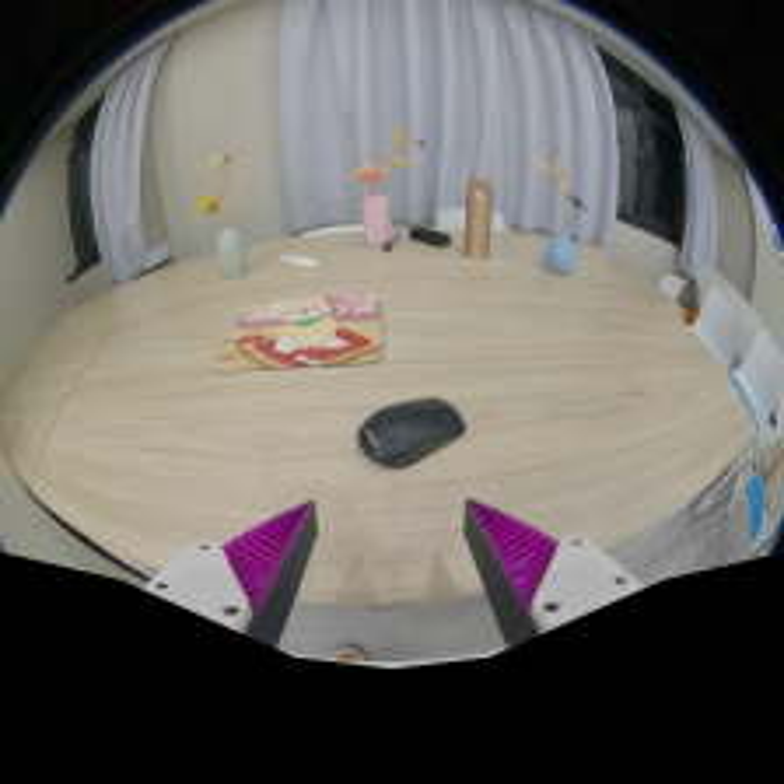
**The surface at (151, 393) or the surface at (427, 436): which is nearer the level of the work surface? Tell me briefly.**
Of the surface at (151, 393) and the surface at (427, 436), the surface at (151, 393) is lower.

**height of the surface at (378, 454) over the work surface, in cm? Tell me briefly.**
Measured up from the work surface, the surface at (378, 454) is at 1.9 centimetres.

